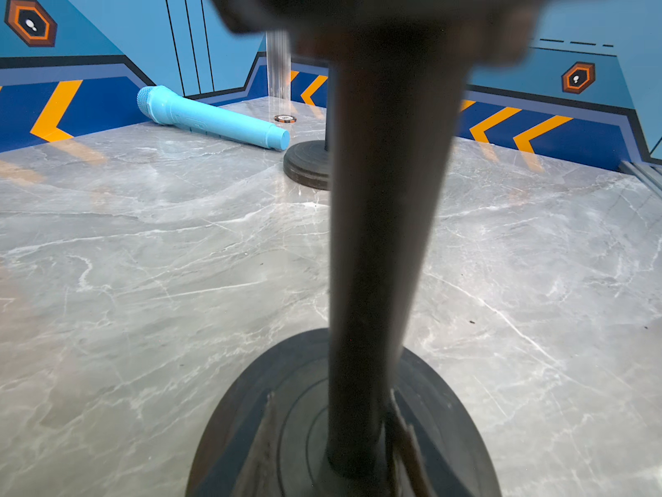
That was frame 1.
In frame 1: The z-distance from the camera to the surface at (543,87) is 492mm.
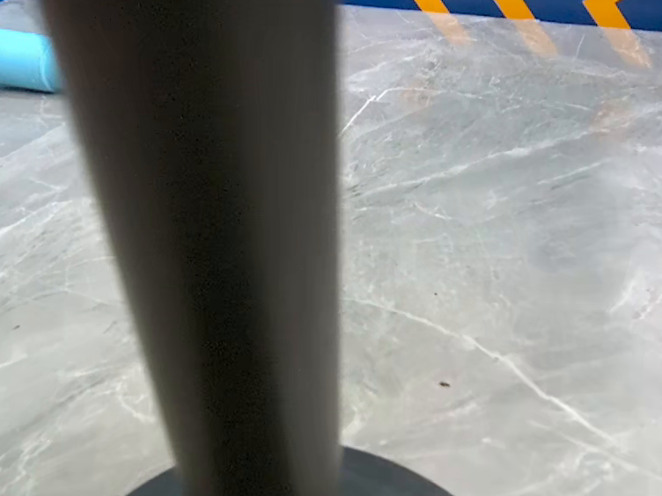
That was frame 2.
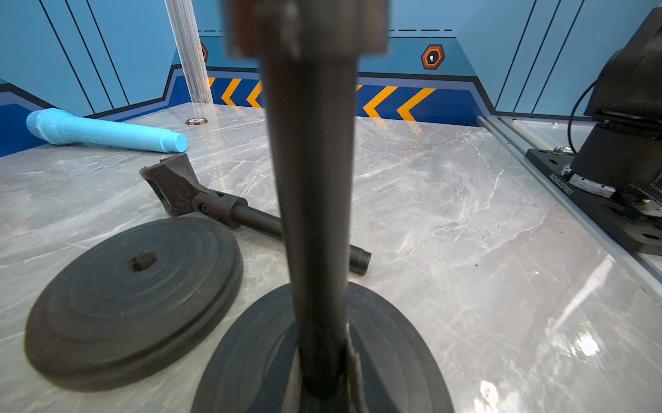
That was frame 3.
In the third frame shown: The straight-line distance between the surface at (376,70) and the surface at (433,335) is 544mm.
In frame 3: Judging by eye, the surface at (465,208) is 239mm from the camera.
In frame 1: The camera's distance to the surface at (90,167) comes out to 294mm.
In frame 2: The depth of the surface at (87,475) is 151mm.
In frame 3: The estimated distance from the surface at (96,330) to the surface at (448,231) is 246mm.
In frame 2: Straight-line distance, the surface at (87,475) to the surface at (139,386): 32mm.
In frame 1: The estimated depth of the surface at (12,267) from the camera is 179mm.
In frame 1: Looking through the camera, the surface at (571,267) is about 233mm away.
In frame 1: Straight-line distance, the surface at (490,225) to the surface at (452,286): 113mm.
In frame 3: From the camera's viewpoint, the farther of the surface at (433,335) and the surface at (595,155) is the surface at (595,155).
